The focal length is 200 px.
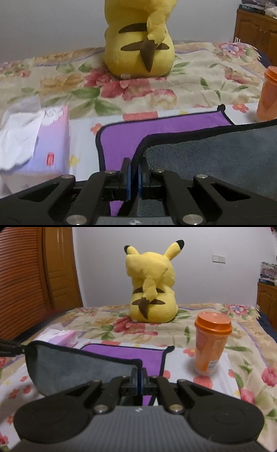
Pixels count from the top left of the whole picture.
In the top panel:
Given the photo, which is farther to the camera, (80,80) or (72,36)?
(72,36)

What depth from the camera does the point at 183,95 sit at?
1.760ft

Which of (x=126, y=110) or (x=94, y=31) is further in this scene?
(x=94, y=31)

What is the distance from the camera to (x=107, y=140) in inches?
13.62

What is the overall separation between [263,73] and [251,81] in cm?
17.3

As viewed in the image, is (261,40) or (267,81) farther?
(261,40)

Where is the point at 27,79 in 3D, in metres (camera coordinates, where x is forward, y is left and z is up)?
(0.593, 0.380, 0.115)

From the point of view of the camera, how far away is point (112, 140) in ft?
1.14

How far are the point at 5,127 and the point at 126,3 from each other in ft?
1.46

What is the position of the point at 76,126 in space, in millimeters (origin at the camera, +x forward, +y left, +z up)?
(379, 124, -28)

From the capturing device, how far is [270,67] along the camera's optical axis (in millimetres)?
360

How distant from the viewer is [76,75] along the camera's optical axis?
63.5cm

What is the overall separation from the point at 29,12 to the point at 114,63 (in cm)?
114.1

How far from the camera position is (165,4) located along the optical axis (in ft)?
1.61

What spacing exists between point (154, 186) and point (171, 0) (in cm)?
54.6

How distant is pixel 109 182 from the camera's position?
0.10 m

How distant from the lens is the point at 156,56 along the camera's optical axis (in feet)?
1.87

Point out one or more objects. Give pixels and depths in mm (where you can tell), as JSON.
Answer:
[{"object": "bed", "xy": [187, 94], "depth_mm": 544}, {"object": "yellow plush toy", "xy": [139, 26], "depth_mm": 544}, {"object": "grey underside", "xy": [227, 158]}, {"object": "tissue box", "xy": [39, 146], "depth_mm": 241}, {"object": "orange lidded cup", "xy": [274, 92], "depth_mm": 349}]
